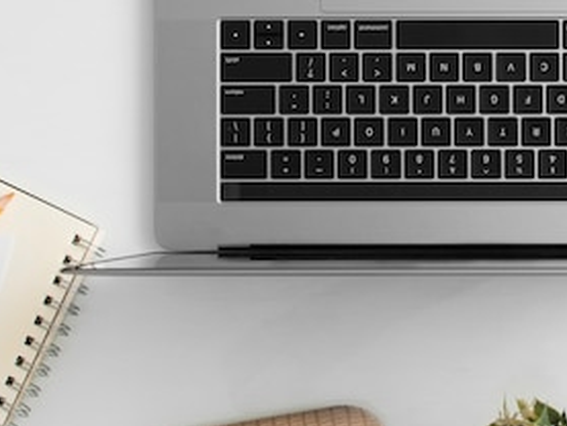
the spot at pixel <484, 314> camera distance: 79.8cm
the silver laptop z distance from camera: 76.2cm
distance from camera to the black keyboard key located at <477, 33>: 76.3cm
measured depth of the laptop keyboard: 76.2cm
viewer distance to the spot at pixel <531, 209>: 75.9cm
the spot at pixel <531, 136> / the laptop keyboard located at <461, 109> distance: 4.2cm
camera range to the spot at pixel <107, 363>: 79.9cm
3D distance between the silver laptop located at <449, 64> and the black keyboard key located at <477, 33>: 2.3cm
